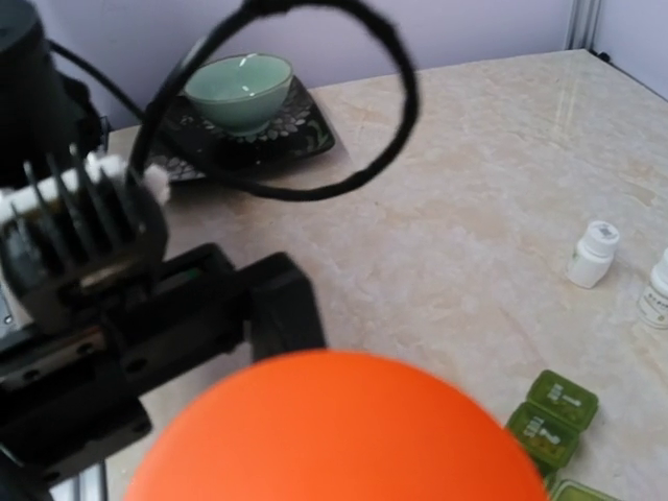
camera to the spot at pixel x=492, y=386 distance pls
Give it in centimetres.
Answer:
Roughly 34.1 centimetres.
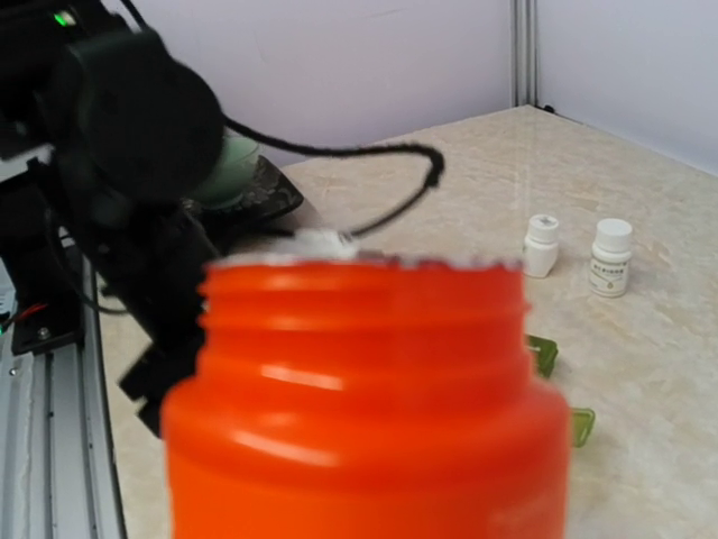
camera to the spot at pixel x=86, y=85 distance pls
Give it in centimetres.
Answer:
Roughly 19.1 centimetres.
